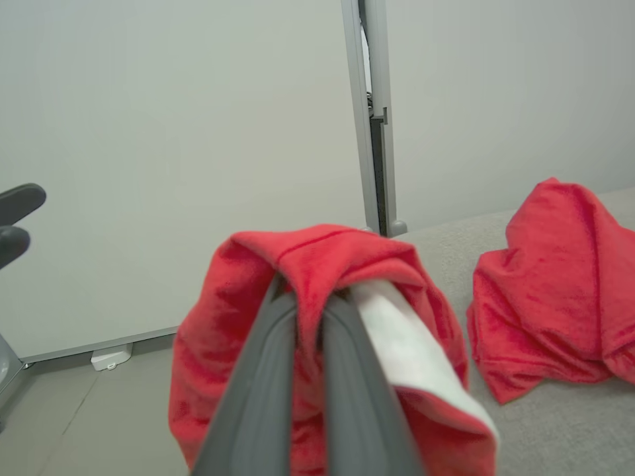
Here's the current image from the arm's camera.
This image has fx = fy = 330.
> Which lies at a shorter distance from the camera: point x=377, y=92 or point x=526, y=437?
Point x=526, y=437
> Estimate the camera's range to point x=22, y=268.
0.69 meters
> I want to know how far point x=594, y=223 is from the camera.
0.24 meters
